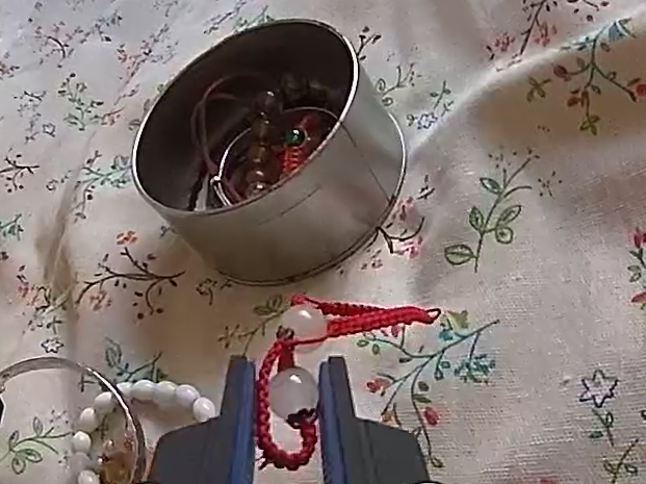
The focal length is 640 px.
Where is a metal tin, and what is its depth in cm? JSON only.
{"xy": [292, 232], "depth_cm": 22.3}
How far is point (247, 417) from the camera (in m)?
0.099
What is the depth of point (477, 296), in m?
0.182
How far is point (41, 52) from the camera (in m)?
0.599
